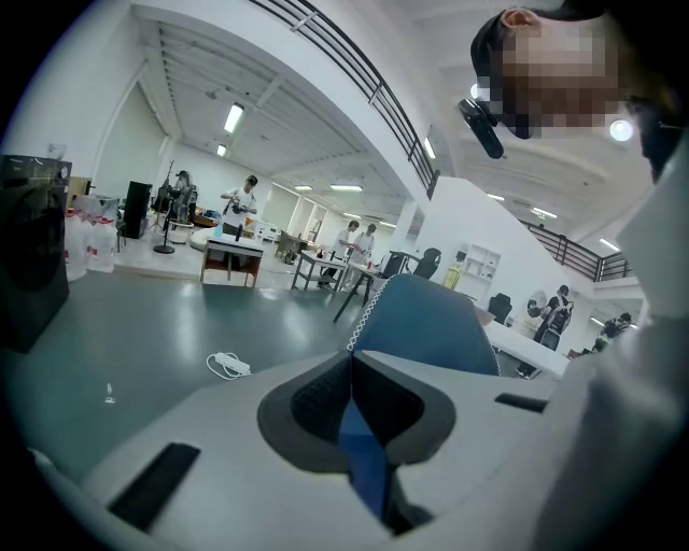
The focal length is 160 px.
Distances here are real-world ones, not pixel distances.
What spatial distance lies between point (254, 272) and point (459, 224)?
434.2cm

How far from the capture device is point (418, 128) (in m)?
2.95

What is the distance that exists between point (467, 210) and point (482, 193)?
26.05 inches

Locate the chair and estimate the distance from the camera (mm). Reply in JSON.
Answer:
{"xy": [425, 322], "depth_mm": 283}

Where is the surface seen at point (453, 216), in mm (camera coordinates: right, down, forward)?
(2688, -1378, 3543)

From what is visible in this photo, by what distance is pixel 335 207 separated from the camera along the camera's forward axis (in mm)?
6268

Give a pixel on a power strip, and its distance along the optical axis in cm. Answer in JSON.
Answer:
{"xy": [228, 366], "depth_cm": 68.4}

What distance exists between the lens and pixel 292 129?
2423 millimetres

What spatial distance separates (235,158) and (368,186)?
4.67 metres

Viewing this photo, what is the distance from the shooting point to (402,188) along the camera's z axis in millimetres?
3133

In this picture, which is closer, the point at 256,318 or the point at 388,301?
the point at 388,301

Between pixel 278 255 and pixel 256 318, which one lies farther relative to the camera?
pixel 278 255

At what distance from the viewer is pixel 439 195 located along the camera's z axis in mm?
3857

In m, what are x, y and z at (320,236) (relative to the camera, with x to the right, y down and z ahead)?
(-1.106, -1.458, 6.555)

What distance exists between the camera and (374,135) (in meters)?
1.90

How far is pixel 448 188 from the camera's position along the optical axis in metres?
3.71

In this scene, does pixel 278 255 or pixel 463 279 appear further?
pixel 278 255

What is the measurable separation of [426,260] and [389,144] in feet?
6.48

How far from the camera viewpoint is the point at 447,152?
163.23 inches
